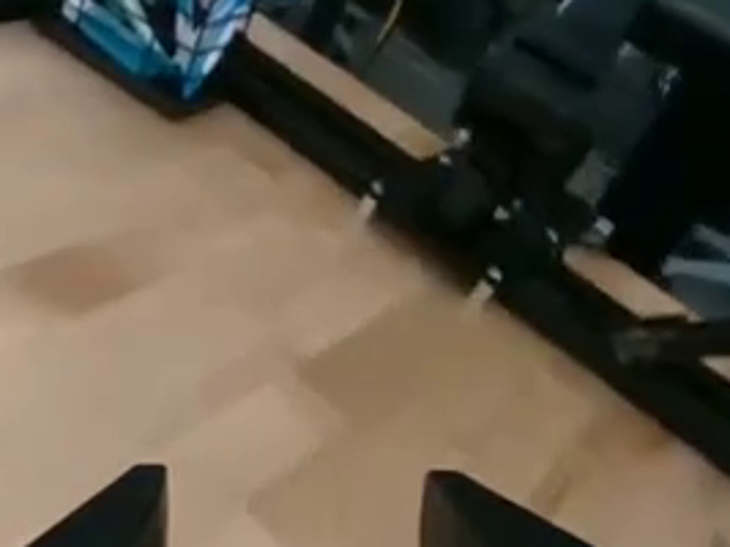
please estimate depth for the spot at pixel (526,217)
Report lengths in millimetres. Roughly is fine.

679 mm.

Quick check: how far is the spot at pixel (583,34) from the spot at pixel (318,332) (millimetres)? Roughly is fine.

282 mm.

I want to know how far the spot at pixel (526,217) is from the spot at pixel (206,263). Report lengths in millimetres. Roughly is fine.

252 mm.

Need depth of the spot at pixel (583,34) from the camera. Report lengths in millimetres. Roughly is fine.

647 mm.

how far is it the spot at pixel (660,138) to the spot at pixel (375,318)
Report lengths in millimetres. Roughly is fine.

570 mm.

What's the depth of the spot at pixel (105,313) in this frame (millimetres)? Roughly is fine.

471 mm.

Please report the distance between the lens and the spot at pixel (660,138). Report lengths in millimetres. Roughly is fine.

1031 mm.

